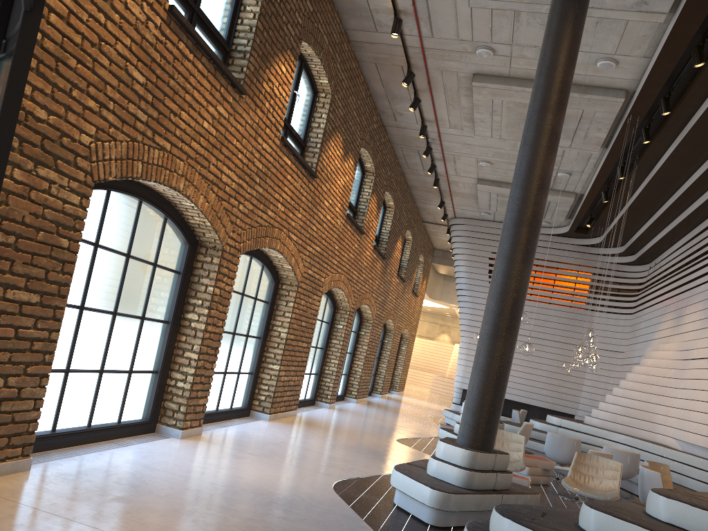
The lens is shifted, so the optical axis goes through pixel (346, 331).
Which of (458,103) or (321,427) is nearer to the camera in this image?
(321,427)

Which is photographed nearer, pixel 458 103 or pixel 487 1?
pixel 487 1

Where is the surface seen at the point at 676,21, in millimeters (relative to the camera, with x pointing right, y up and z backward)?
(3836, 3612, -7094)

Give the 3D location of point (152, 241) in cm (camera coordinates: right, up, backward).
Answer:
(-198, 91, -620)

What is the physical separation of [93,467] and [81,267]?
1698 millimetres

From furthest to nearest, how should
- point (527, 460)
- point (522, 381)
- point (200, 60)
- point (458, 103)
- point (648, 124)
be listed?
point (522, 381) → point (458, 103) → point (648, 124) → point (527, 460) → point (200, 60)

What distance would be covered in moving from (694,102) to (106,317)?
852cm

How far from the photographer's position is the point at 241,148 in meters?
6.84

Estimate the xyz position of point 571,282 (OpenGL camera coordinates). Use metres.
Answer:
(6.63, 1.45, -18.01)

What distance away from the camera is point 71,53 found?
4149 mm

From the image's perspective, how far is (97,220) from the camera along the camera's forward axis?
5322mm

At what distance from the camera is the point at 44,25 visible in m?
3.88

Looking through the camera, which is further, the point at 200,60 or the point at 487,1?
the point at 487,1

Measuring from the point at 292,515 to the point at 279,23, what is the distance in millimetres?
5547

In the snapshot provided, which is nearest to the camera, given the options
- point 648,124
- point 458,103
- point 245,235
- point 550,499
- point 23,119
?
point 23,119

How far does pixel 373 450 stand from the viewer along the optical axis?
902 centimetres

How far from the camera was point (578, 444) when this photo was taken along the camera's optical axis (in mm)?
9975

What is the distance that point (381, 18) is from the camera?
8780mm

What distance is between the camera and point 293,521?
4.76 metres

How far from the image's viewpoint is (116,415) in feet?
20.4

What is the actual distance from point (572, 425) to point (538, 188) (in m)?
7.94

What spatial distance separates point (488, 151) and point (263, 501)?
10201 mm

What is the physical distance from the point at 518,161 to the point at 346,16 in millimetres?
4354
